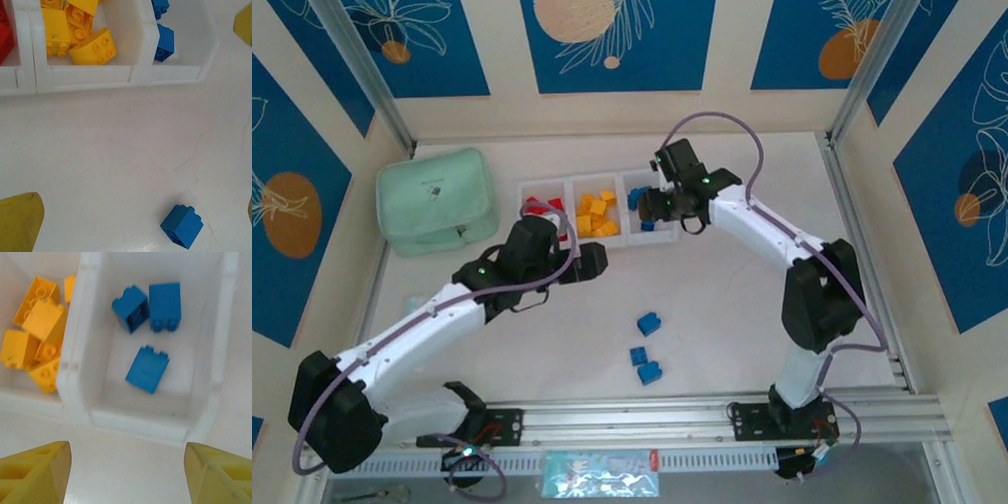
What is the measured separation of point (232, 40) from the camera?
1.408 ft

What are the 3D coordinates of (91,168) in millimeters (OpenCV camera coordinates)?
(-41, 50, 251)

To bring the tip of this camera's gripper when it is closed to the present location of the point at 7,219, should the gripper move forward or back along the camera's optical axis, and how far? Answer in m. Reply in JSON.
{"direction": "back", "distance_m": 0.018}

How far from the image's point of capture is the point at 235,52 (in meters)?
0.425

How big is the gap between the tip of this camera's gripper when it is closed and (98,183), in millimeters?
166

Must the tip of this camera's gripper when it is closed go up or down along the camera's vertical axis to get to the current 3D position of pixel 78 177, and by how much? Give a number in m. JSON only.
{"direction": "down", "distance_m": 0.025}

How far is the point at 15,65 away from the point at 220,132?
325mm

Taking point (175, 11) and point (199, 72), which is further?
point (175, 11)

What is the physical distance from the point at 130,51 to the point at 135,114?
0.084 m

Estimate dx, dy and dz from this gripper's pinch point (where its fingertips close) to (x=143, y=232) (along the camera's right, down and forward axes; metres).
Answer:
(0.014, 0.102, 0.168)

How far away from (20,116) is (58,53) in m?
0.083

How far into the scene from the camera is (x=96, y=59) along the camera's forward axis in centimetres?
25.2

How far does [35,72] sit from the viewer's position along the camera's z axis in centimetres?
20.1

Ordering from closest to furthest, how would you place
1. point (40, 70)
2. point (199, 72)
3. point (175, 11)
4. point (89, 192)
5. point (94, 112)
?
point (40, 70)
point (89, 192)
point (94, 112)
point (199, 72)
point (175, 11)

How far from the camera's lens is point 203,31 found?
29.4 cm

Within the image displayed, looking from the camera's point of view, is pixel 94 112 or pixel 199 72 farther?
pixel 199 72

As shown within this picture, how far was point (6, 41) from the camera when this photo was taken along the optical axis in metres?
0.215

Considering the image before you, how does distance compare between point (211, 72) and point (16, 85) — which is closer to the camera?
point (16, 85)

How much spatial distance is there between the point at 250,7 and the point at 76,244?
0.277 meters

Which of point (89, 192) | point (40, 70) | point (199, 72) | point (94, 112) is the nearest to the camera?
point (40, 70)

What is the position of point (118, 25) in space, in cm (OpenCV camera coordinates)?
(-1.0, -13.1, 26.9)

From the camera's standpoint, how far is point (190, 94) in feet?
1.128

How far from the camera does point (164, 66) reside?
0.270m

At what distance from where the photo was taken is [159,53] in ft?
1.007

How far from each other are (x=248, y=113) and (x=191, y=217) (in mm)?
265

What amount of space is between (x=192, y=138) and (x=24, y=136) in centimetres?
23.7

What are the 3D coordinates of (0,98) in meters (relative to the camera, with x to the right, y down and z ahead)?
(-0.132, -0.030, 0.226)
